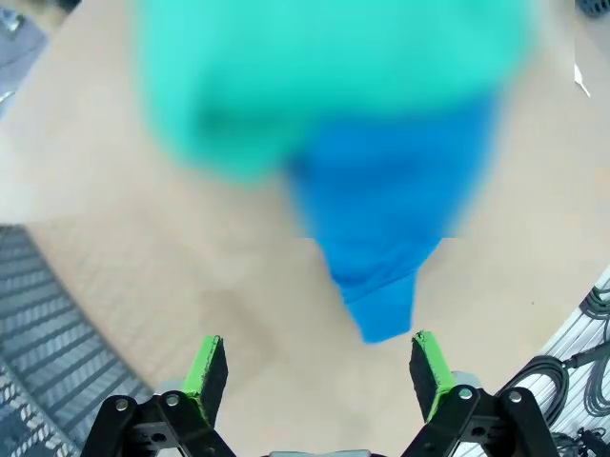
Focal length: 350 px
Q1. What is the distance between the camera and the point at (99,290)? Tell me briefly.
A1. The z-distance from the camera to the point at (99,290) is 28.9 cm.

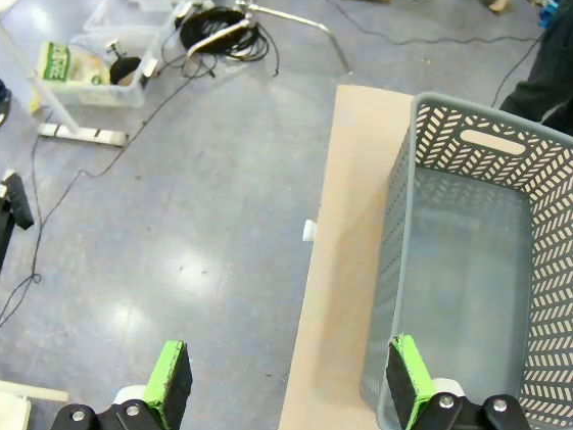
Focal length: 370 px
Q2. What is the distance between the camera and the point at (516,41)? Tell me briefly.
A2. The z-distance from the camera to the point at (516,41) is 172.3 cm.

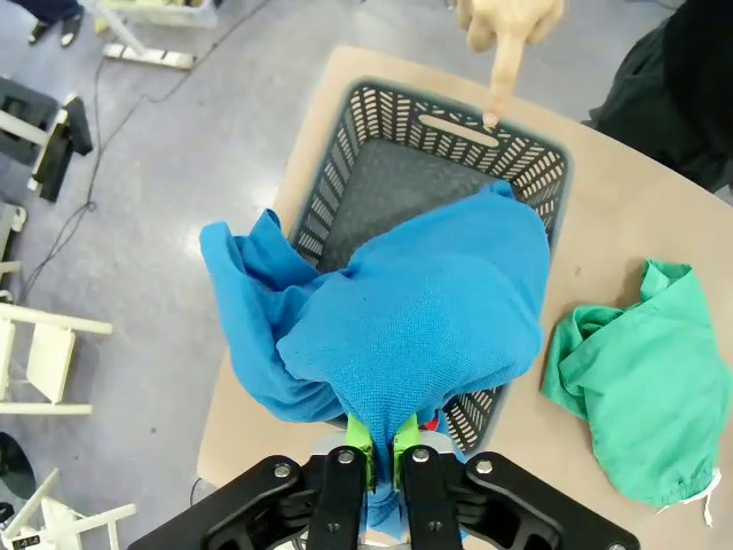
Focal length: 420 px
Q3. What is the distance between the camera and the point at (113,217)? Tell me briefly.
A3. The z-distance from the camera to the point at (113,217) is 141.9 cm.

